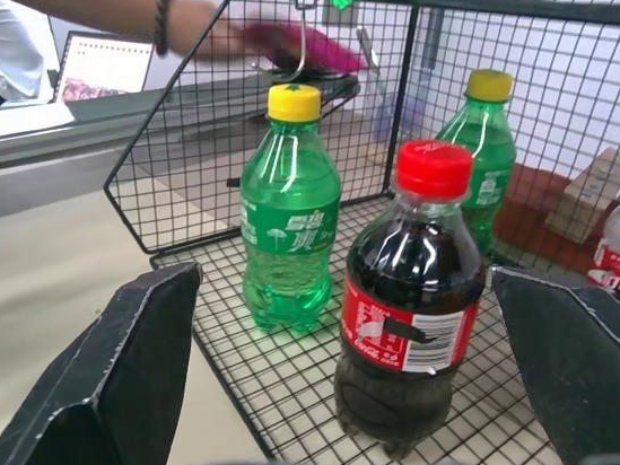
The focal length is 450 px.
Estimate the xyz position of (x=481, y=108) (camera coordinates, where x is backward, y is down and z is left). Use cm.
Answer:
(-32.1, -9.0, -12.5)

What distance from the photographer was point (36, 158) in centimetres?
43.1

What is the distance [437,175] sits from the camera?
173 millimetres

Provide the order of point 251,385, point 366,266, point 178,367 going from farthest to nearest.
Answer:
point 251,385
point 366,266
point 178,367

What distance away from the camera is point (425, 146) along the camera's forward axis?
186mm

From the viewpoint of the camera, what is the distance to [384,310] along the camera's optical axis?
0.194 m

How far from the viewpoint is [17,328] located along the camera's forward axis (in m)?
0.321

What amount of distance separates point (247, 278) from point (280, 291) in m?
0.025

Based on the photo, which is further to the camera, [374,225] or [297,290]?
[297,290]

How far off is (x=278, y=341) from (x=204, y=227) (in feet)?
0.559

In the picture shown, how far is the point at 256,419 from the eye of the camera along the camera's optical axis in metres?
0.256

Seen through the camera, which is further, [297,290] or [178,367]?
[297,290]

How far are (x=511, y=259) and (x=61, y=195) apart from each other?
0.455 m

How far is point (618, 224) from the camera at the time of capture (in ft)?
0.785

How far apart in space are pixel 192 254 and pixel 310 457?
207 mm

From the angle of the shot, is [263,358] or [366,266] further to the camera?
[263,358]

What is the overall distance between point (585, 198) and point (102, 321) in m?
0.388

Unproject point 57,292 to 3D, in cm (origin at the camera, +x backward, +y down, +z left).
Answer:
(-35.6, 4.8, 20.1)

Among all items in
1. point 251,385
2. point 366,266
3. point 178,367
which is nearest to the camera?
point 178,367

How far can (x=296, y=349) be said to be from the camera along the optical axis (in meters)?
0.299

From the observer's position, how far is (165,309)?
0.080 meters

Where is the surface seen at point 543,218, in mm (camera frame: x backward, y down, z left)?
(-385, -12, -204)

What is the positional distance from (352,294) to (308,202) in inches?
2.91
